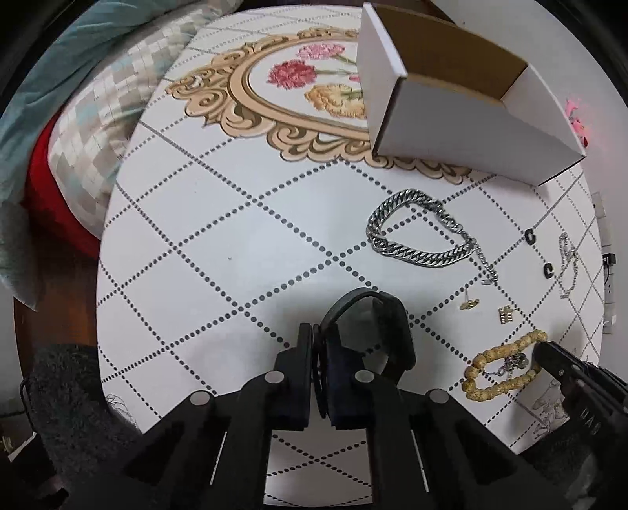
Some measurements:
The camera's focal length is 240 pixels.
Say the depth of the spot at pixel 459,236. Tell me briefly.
Approximately 142 mm.
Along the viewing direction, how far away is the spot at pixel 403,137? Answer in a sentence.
It's 128 mm away.
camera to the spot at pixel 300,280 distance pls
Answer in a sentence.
I'd estimate 139 mm.
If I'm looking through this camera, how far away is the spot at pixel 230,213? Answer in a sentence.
The camera is 144 mm from the spot at pixel 230,213.
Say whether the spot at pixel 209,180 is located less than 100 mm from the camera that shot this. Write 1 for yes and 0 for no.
0
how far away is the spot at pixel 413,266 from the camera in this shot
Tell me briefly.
Close to 139 mm.
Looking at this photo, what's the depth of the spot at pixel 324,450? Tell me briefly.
Roughly 123 mm from the viewpoint.
